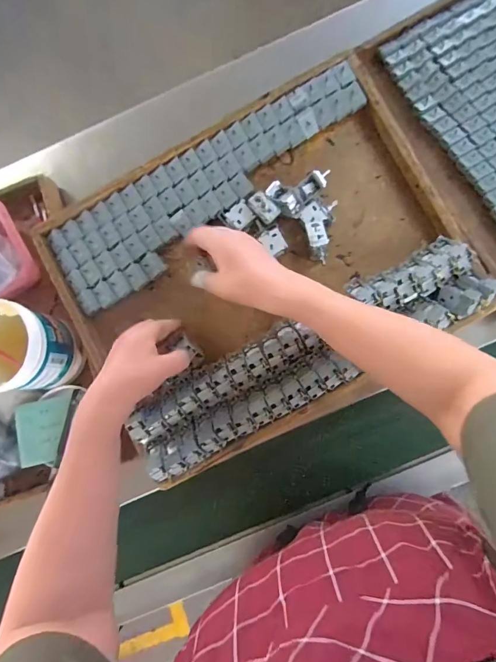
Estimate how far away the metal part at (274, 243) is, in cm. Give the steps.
Edges: (263, 230), (278, 257)
Physical span ≈ 4.0 cm
Apparent span = √((278 - 263)² + (257 - 230)²) = 31 px
Focal length ≈ 390 px
Depth = focal length · physical span / apparent span = 390 · 4.0 / 31 = 50.3 cm
